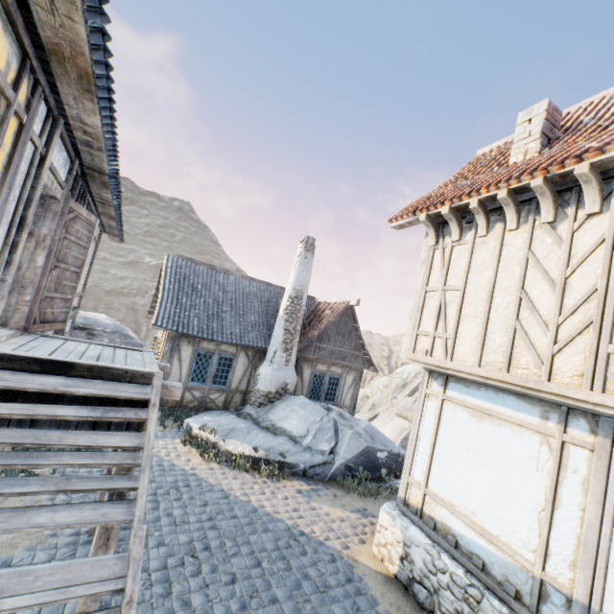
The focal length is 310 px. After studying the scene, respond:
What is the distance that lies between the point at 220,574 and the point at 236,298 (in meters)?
10.2

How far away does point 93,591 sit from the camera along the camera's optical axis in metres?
2.32

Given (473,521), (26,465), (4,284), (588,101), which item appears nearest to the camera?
(26,465)

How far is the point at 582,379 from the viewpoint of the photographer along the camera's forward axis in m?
3.73

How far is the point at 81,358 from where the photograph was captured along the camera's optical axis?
4.01 meters

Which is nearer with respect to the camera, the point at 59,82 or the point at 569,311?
the point at 59,82

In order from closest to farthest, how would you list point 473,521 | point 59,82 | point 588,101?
point 59,82
point 473,521
point 588,101

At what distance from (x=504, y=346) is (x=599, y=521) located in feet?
7.41

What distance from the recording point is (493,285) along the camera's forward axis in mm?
5008

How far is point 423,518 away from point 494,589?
55.8 inches

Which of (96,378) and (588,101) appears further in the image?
(588,101)

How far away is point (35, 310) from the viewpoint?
4.75 metres

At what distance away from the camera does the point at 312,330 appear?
1377 cm

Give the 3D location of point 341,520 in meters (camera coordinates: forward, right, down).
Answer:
(7.16, 0.79, 4.98)

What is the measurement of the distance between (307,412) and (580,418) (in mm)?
8157

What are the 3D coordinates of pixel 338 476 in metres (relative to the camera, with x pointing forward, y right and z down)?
(8.97, 0.91, 4.95)

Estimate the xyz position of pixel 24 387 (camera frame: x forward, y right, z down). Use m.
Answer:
(3.16, -2.91, 0.83)

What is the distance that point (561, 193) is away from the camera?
14.6 feet

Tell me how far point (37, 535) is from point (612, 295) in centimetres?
874

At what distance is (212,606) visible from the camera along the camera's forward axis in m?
4.32

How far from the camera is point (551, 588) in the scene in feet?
13.0

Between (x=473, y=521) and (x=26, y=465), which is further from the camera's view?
(x=473, y=521)

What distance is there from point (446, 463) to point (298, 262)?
922cm
